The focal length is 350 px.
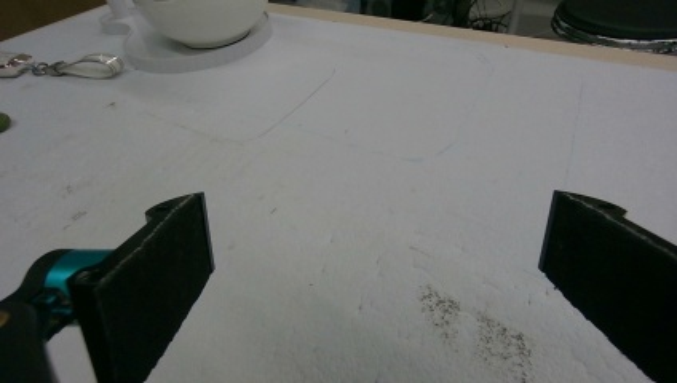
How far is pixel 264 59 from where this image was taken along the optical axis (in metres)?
0.363

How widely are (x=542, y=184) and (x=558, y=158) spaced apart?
0.029m

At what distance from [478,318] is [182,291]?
0.424 ft

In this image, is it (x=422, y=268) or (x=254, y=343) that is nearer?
(x=254, y=343)

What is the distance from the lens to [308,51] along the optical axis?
36.6 centimetres

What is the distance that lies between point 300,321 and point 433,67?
0.851ft

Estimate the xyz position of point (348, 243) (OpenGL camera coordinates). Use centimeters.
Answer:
(0.6, -2.9, -19.0)

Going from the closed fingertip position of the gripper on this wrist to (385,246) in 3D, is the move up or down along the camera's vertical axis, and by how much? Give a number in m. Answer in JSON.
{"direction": "down", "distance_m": 0.023}

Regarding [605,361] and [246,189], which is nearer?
[605,361]

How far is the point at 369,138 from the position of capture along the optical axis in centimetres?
25.4

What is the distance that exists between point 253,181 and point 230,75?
0.536 feet

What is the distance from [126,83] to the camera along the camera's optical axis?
351mm

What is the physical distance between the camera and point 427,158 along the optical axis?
0.764 ft

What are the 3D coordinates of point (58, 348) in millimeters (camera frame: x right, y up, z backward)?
(-129, -73, -159)

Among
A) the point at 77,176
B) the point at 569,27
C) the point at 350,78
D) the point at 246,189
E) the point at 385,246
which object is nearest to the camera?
the point at 385,246

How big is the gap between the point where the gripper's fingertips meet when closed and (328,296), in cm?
7.3

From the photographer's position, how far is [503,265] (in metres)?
0.172

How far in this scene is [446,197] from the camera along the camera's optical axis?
20.8cm

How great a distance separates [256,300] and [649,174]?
23.9 centimetres

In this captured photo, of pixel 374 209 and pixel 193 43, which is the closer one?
pixel 374 209

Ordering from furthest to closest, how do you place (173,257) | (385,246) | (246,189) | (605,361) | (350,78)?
(350,78) → (246,189) → (385,246) → (605,361) → (173,257)

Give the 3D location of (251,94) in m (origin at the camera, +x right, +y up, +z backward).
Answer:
(-0.078, 0.087, -0.313)

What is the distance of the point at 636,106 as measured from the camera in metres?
0.256

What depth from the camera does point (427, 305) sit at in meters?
0.161

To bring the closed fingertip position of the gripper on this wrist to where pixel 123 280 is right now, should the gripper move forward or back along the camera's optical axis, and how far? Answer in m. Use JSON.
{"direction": "back", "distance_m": 0.054}

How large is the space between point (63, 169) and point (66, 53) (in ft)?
0.857

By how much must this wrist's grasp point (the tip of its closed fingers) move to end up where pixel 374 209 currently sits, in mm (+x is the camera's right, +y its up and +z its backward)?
(13, -4, -92)
